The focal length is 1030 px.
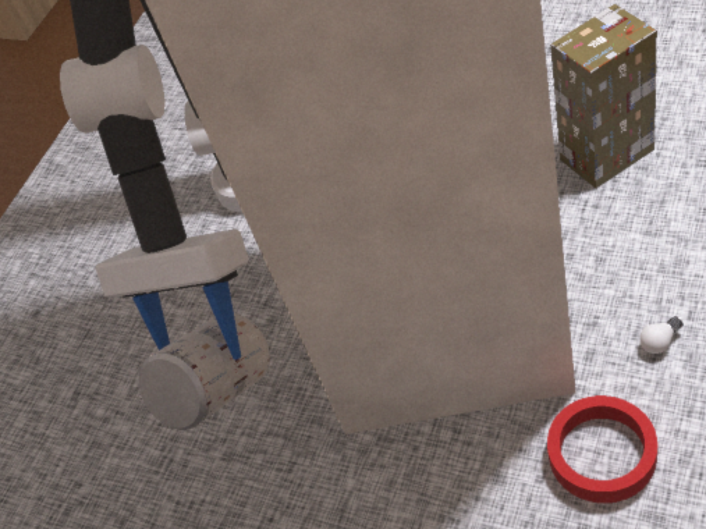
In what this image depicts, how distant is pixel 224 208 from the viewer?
1252mm

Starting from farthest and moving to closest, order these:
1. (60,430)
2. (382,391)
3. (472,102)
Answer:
(60,430) > (382,391) > (472,102)

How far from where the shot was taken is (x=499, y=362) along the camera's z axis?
0.940m

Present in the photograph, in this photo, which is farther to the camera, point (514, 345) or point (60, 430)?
point (60, 430)

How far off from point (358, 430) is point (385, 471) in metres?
0.053

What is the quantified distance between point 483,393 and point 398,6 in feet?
1.503

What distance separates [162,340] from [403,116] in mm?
374

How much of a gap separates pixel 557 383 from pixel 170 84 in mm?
730

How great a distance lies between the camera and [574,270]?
108.1 centimetres

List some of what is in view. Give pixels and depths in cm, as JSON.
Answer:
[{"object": "bulb", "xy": [659, 334], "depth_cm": 97.9}, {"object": "box", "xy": [605, 93], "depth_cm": 104.6}, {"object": "can", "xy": [201, 373], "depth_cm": 88.7}]

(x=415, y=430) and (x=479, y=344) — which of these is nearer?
(x=479, y=344)

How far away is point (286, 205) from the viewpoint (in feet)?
2.488

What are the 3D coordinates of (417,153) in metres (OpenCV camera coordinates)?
(0.045, -0.078, 0.727)

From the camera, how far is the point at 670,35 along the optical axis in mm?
1270

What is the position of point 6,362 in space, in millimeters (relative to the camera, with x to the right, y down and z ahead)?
(-396, 112, 1175)

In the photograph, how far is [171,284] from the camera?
89.5cm

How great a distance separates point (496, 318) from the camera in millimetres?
886

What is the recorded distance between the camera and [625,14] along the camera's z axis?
1053 millimetres
